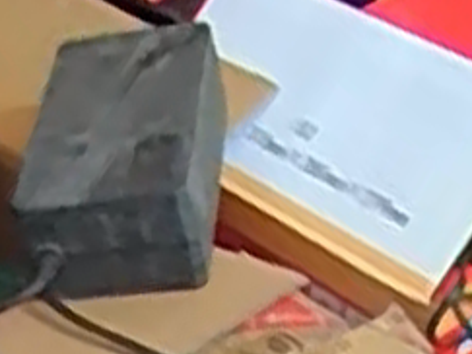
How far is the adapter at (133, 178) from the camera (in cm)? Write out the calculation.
Endpoints: (118, 31), (118, 296)
True size ≈ 15.8 cm
Size in pixels = 296 - 31 = 265 px
Focal length ≈ 1400 px
Depth = focal length * true size / size in pixels = 1400 * 15.8 / 265 = 83.5 cm
